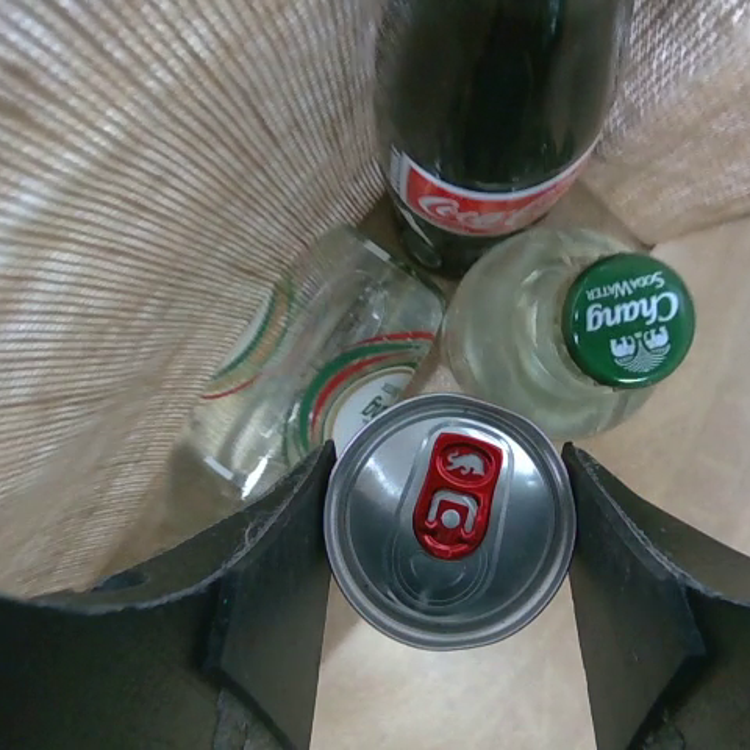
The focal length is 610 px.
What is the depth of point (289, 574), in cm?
9.6
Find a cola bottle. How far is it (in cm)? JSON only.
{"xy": [496, 86], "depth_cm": 10.4}
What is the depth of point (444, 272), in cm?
22.1
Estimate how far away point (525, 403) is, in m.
0.155
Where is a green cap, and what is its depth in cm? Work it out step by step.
Pixel: (627, 305)
Edge pixels: (628, 253), (628, 386)
Size in pixels = 386 - 253 = 133 px
Actual size ≈ 2.5 cm
Distance = focal length * actual size / size in pixels = 610 * 2.5 / 133 = 11.5 cm
